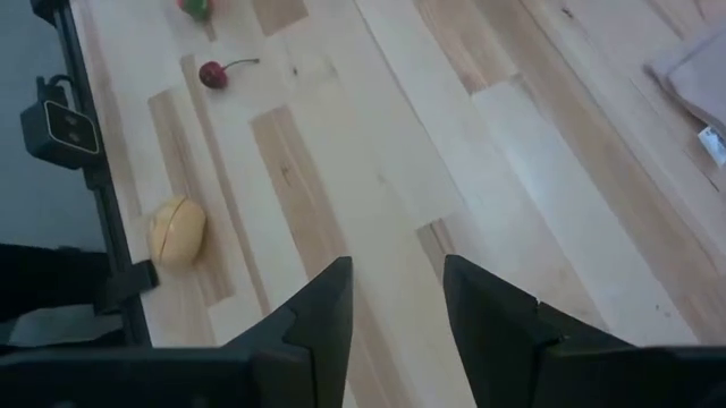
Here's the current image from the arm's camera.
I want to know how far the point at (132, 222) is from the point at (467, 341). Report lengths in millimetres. about 333mm
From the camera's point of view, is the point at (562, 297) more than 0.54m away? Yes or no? no
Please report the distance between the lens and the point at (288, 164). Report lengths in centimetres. about 31.2cm
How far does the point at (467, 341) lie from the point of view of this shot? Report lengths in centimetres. about 8.8cm
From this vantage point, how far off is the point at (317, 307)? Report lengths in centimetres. about 7.2cm
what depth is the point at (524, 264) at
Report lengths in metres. about 0.261m
